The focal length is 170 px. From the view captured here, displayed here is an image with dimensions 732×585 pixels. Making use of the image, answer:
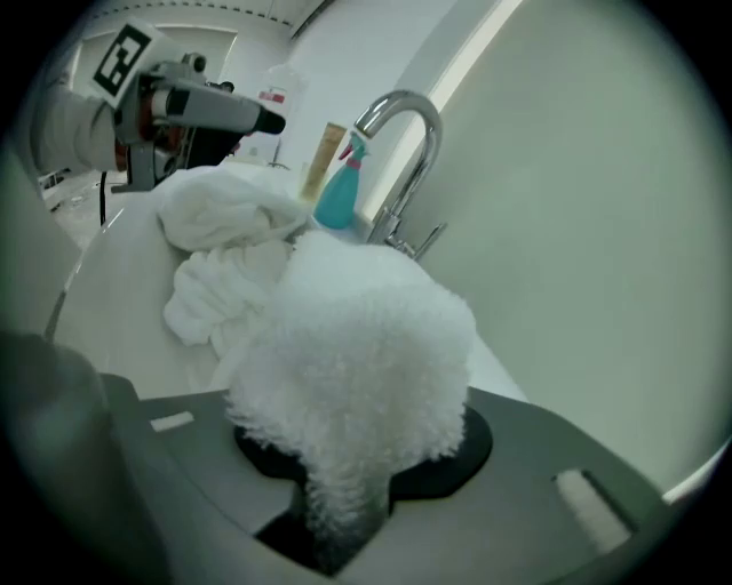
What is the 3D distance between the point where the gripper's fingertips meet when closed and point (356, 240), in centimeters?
31.3

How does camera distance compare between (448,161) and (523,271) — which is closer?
(523,271)

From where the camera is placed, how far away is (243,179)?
27.8cm

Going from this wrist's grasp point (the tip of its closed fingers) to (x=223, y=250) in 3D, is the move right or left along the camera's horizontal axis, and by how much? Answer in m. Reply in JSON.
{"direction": "left", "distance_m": 0.256}

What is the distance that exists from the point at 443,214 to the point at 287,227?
38.1 centimetres

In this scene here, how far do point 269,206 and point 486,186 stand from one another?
49.6 cm

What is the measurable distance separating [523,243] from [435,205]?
0.239 metres

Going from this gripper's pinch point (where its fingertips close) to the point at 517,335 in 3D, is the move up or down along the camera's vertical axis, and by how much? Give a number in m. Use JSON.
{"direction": "down", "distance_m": 0.060}

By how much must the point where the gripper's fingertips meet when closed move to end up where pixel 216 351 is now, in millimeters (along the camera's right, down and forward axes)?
(-224, 49, 101)

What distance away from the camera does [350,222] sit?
39.8 centimetres

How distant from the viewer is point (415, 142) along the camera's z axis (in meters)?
0.426

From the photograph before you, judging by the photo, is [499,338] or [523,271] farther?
[499,338]

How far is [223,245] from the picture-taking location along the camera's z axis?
27.4 cm

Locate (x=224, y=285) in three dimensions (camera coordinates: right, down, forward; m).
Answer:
(-0.217, 0.000, 0.221)

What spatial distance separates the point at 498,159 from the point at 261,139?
1.352 meters

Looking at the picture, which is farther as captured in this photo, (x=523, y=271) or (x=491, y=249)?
(x=491, y=249)

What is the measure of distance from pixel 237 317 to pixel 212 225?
172mm

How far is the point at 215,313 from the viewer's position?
0.696 feet

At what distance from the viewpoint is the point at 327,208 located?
1.166ft

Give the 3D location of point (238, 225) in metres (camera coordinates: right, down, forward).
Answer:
(-0.245, -0.114, 0.276)

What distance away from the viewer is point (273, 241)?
12.74 inches

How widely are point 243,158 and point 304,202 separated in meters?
1.039

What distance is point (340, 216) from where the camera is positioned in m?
0.363

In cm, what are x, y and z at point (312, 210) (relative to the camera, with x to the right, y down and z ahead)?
(-13.2, -18.1, 39.0)

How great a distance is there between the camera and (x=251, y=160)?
911 millimetres
